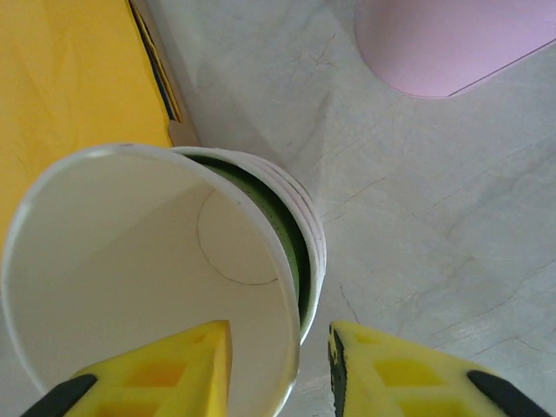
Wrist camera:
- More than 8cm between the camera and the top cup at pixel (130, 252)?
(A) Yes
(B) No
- A
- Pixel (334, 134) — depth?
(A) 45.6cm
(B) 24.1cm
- B
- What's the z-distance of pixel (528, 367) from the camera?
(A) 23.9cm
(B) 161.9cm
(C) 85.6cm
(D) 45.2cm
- A
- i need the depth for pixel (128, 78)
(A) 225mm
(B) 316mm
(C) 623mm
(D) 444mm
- A
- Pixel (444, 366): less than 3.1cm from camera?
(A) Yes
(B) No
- B
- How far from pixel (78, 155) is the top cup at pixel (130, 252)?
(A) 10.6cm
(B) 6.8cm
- B
